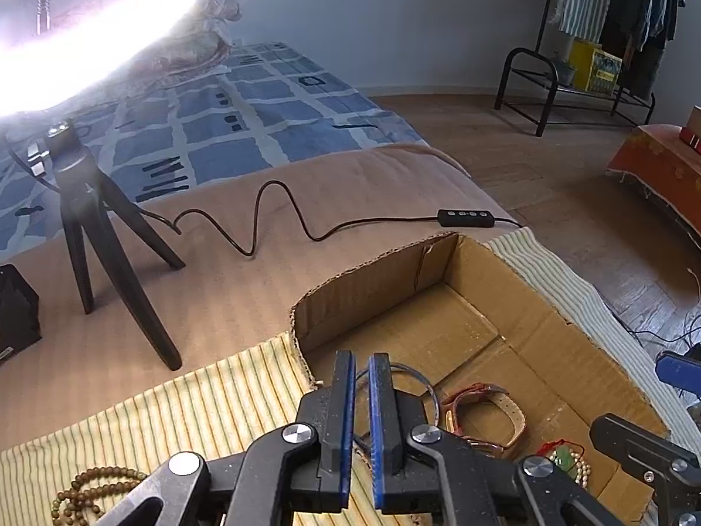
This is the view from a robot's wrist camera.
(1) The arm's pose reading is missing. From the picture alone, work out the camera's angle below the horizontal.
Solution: 44°.
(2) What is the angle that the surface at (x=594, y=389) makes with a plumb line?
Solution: 10°.
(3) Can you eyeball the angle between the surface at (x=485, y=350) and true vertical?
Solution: 84°.
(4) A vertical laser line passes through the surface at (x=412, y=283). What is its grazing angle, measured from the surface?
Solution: 7°.
